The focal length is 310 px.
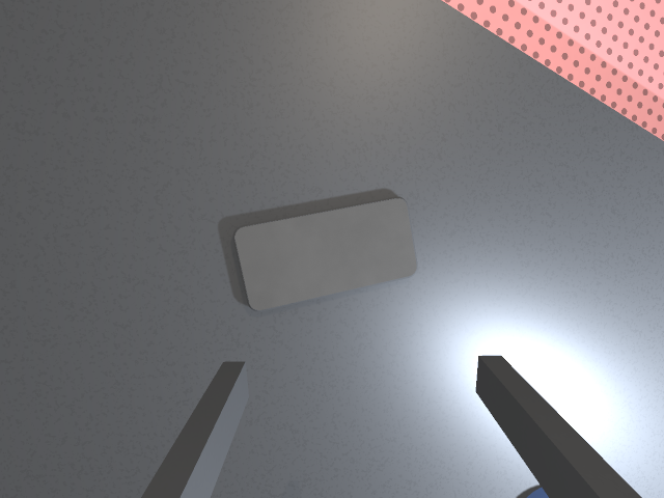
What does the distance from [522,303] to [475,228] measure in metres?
0.093

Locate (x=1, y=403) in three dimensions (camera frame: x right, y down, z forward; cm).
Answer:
(-25.5, 11.9, 23.8)

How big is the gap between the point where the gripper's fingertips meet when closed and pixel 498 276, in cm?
23.9

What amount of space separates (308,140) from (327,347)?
0.599 feet

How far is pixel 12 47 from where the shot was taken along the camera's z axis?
0.223 metres

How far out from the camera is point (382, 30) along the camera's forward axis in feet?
0.877

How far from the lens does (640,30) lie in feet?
3.572

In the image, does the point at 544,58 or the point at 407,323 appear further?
the point at 544,58

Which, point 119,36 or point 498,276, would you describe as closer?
point 119,36

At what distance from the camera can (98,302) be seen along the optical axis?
24.4cm

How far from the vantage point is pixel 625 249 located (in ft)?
1.073

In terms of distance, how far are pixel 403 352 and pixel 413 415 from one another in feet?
0.213

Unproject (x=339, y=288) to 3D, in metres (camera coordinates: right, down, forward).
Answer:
(0.007, 0.035, 0.269)

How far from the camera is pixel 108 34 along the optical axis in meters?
0.233

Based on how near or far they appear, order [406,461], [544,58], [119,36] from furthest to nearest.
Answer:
[544,58]
[406,461]
[119,36]

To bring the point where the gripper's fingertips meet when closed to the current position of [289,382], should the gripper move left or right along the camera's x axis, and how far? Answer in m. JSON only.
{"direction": "left", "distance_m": 0.049}

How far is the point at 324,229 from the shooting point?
0.263m

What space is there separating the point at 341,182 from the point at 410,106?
0.304 ft

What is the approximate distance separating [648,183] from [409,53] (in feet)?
0.956

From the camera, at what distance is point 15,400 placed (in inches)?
9.43

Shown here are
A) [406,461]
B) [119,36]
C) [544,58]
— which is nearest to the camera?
[119,36]

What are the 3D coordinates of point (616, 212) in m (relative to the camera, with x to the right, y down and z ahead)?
(0.297, -0.038, 0.322)

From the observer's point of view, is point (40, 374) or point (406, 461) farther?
point (406, 461)

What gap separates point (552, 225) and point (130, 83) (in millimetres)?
398

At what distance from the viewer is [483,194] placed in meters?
0.295

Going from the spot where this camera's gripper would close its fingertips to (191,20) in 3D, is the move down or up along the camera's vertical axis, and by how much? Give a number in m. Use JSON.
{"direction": "up", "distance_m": 0.228}

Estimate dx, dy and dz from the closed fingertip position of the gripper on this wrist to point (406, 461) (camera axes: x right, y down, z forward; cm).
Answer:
(6.1, 15.8, 18.0)
